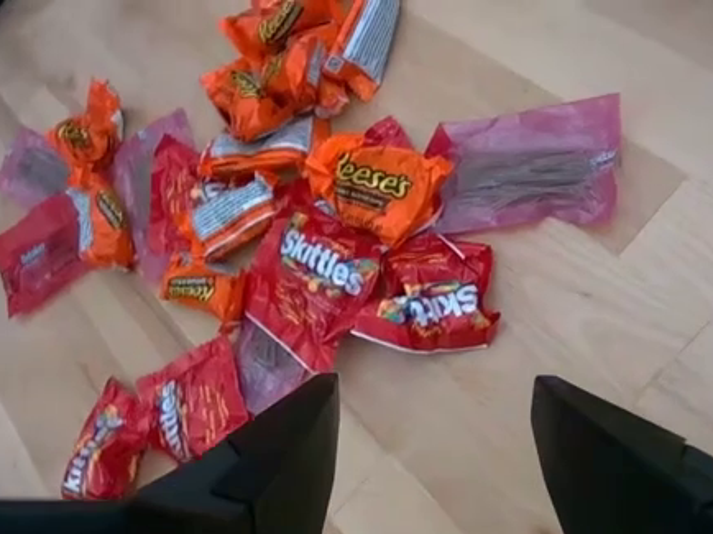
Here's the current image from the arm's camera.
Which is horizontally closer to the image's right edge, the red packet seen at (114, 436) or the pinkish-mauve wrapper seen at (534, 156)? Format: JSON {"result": "the pinkish-mauve wrapper"}
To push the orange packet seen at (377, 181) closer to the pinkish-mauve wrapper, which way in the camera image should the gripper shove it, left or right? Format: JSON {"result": "right"}
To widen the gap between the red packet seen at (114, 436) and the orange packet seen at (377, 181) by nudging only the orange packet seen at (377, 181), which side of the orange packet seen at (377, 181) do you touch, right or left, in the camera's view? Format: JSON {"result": "left"}
